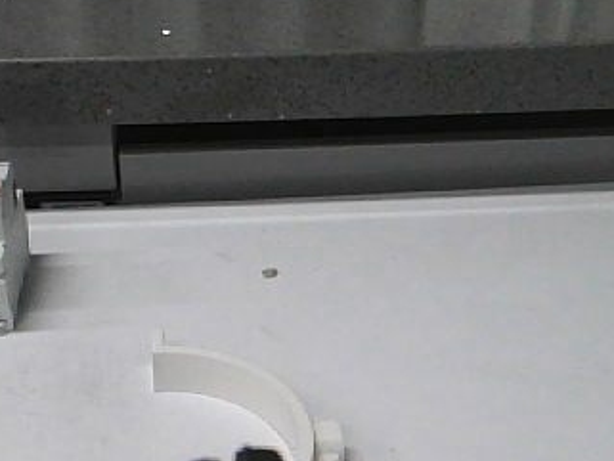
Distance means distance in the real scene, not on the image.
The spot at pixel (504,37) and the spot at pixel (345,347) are 8.8 in apart.
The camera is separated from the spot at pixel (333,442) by 14.4 in.
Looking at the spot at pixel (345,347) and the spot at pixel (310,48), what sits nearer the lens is the spot at pixel (345,347).
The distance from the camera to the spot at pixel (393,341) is 18.1 in.
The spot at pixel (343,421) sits 15.9 in from the camera.
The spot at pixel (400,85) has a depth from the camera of 21.7 in.
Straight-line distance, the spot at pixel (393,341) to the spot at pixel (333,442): 4.0 in.
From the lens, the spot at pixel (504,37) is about 22.3 in away.
